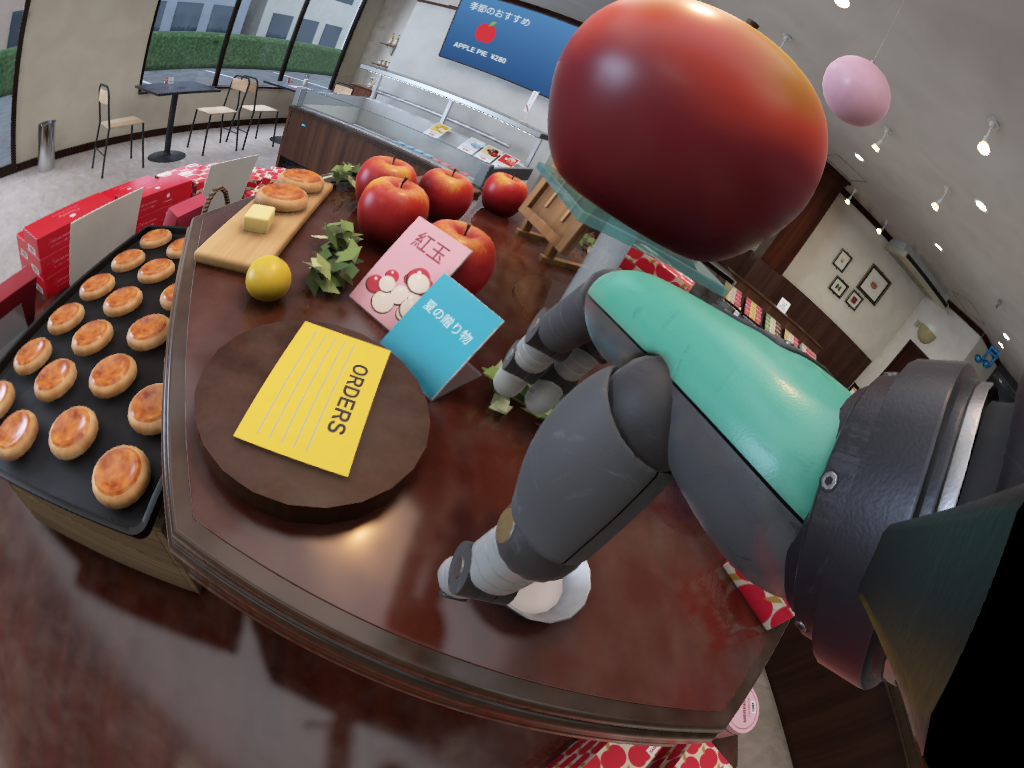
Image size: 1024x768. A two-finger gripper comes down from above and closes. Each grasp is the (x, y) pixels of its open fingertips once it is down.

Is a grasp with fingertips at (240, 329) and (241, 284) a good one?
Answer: No

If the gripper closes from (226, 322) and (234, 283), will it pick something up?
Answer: No

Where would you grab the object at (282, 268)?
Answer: [[237, 297], [295, 285]]

